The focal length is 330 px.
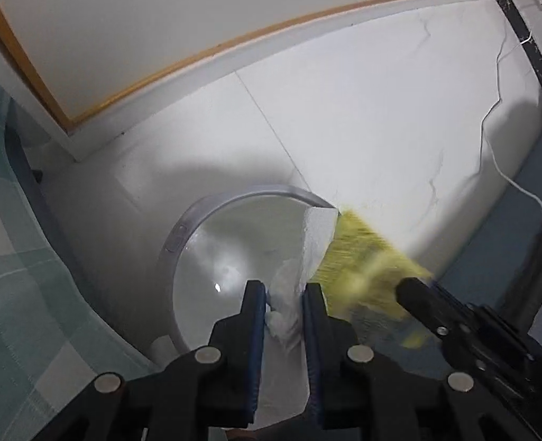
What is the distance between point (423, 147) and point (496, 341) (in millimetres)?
577

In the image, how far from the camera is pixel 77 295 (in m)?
0.242

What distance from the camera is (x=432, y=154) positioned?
65.7cm

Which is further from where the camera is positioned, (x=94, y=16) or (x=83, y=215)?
(x=83, y=215)

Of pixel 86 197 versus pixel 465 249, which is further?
pixel 465 249

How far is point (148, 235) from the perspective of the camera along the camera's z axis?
478 millimetres

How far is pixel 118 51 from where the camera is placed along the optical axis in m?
0.250

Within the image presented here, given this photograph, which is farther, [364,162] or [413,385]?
[364,162]

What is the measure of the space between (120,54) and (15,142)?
0.153 meters

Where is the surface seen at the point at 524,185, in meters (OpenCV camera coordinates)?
(0.658, -0.088, 0.657)

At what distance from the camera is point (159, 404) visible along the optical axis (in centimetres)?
6.0

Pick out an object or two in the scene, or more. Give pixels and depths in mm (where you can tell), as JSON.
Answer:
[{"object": "crumpled white tissue", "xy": [282, 311], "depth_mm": 123}, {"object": "round bin", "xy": [230, 199], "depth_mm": 291}, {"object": "white cable", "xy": [493, 150]}, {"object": "yellow wrapper", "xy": [355, 255]}]

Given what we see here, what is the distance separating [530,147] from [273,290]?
1.171 metres

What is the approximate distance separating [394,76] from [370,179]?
0.257 meters

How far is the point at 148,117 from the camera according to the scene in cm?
47.5

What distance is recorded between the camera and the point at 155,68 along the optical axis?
0.341 metres

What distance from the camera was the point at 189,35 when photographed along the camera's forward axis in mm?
308

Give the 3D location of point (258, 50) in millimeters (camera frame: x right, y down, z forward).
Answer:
(-21, -275, 476)
